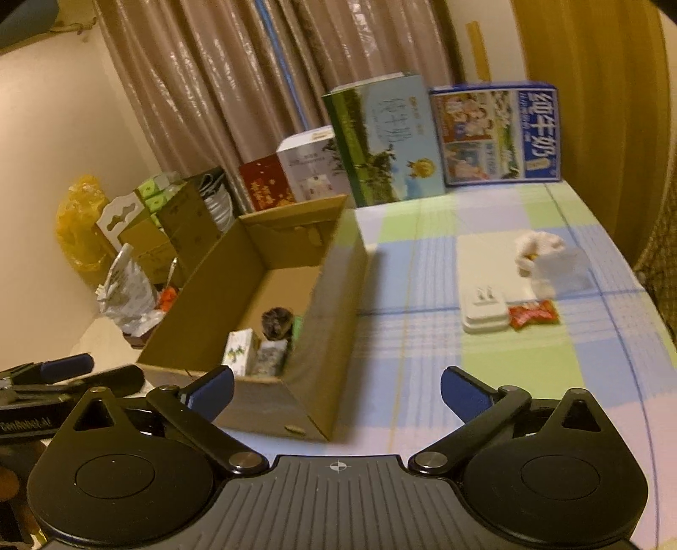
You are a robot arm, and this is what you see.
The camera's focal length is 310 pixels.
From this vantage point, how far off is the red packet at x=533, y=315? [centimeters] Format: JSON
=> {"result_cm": 33.8}
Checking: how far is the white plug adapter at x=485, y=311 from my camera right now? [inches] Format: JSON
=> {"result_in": 14.1}
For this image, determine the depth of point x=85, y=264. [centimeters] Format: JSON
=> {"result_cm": 121.7}
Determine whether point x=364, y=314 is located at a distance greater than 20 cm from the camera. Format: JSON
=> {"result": true}
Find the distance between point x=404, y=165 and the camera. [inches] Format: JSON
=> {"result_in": 23.9}
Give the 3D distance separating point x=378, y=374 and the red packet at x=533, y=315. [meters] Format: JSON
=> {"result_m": 0.210}
